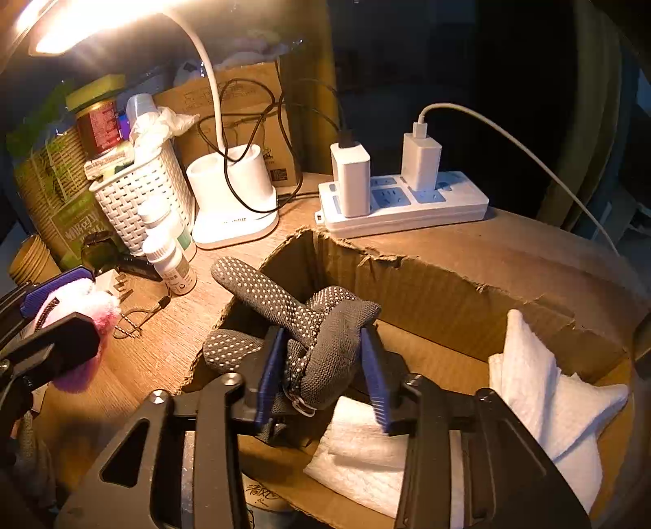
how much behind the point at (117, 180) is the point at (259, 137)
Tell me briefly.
by 82 millimeters
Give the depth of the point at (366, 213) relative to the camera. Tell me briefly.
I'd estimate 227 millimeters.
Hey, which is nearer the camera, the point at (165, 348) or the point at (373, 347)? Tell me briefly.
Should be the point at (373, 347).
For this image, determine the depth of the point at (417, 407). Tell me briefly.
The depth is 65 millimeters.
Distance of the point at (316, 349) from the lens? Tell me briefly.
Roughly 106 millimeters from the viewpoint.
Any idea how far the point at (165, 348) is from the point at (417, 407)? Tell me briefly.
approx 208 millimeters
